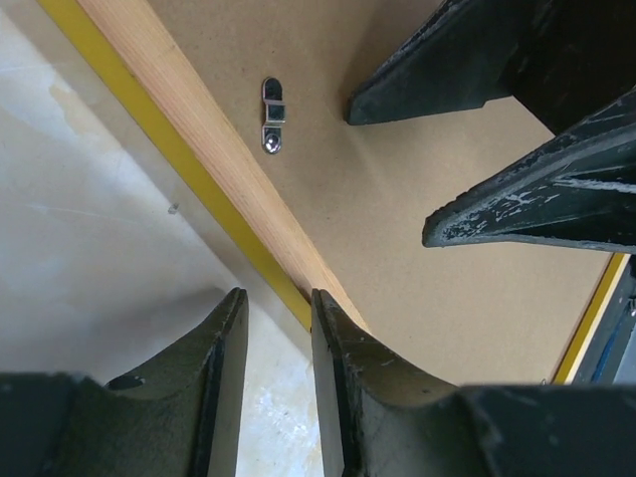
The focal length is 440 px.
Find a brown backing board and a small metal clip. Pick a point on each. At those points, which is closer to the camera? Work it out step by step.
Brown backing board: at (473, 308), depth ≈ 24.7 cm
Small metal clip: at (272, 89), depth ≈ 14.1 cm
Compare the depths: 14.1 < 24.7
Answer: small metal clip
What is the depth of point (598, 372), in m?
0.441
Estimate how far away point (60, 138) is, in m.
0.112
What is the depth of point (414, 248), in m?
0.205
